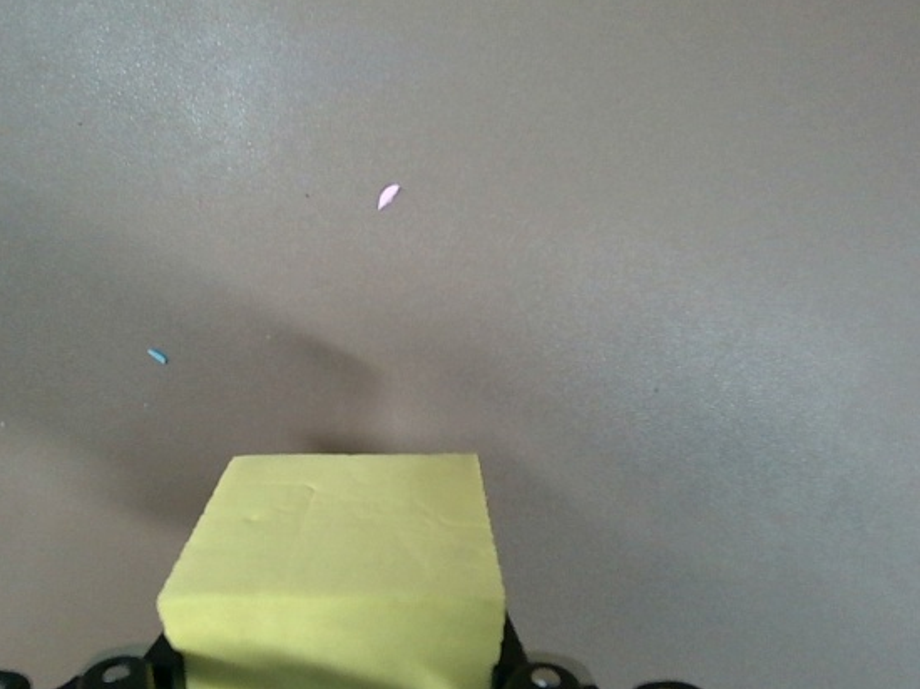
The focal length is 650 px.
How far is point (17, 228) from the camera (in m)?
0.205
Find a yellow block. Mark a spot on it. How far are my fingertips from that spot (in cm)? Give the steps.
Where the fingertips would meet: pixel (349, 633), depth ≈ 16.4 cm
Yellow block: pixel (330, 602), depth ≈ 11.3 cm
Forward = object depth − fingertip depth = 11.3 − 16.4 = -5.1 cm
Right of the fingertips ≈ 0.0 cm
Down from the fingertips ≈ -2.5 cm
Distance = √(forward² + right² + down²) = √((-5.1)² + 0.0² + (-2.5)²) = 5.7 cm
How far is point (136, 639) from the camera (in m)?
0.243
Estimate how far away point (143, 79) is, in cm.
19.4
